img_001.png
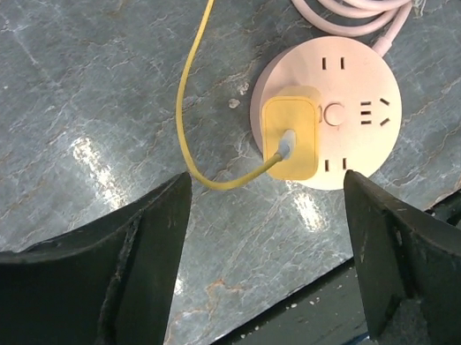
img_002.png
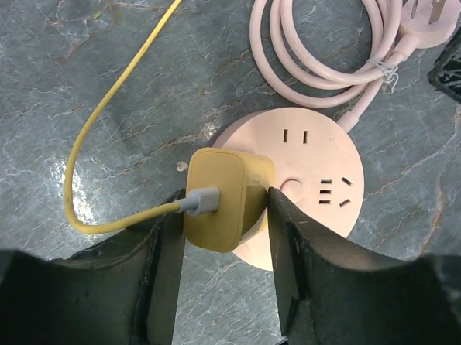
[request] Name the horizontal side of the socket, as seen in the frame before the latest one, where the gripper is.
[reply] left
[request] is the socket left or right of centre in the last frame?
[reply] right
